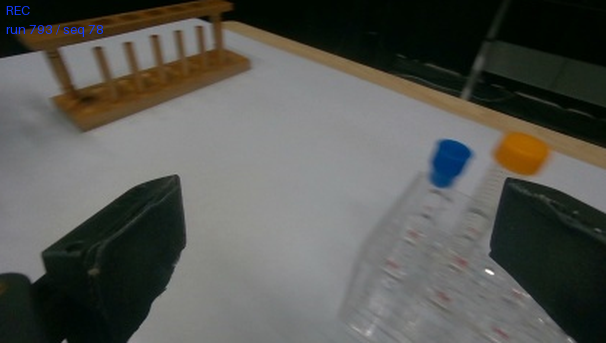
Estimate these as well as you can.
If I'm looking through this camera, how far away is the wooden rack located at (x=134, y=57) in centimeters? 34.1 cm
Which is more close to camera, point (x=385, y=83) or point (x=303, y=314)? point (x=303, y=314)
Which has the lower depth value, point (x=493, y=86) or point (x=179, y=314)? point (x=179, y=314)
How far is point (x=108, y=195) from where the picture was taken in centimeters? 26.3 cm
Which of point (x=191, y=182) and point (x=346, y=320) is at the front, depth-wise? point (x=346, y=320)
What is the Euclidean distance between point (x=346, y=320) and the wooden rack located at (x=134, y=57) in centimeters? 33.5 cm
